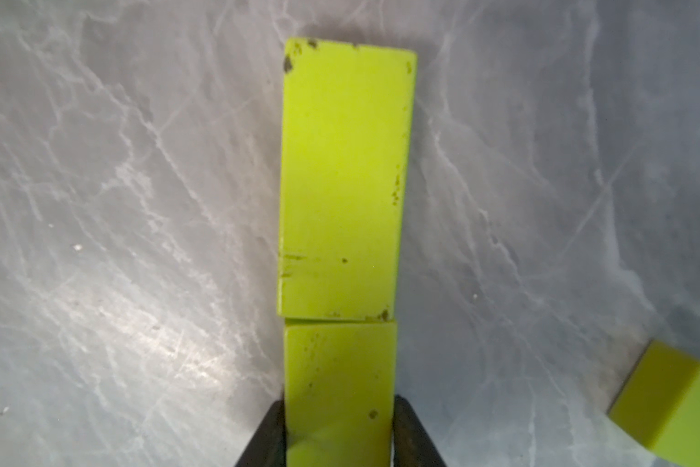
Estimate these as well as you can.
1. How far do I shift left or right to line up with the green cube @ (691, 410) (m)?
Right by 0.106 m.
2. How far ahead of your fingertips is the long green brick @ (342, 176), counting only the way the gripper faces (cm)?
About 1.1 cm.
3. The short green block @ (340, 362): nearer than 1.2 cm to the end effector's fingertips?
No.
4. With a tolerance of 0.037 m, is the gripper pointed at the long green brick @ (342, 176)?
No.
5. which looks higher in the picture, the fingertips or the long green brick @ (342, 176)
The long green brick @ (342, 176).
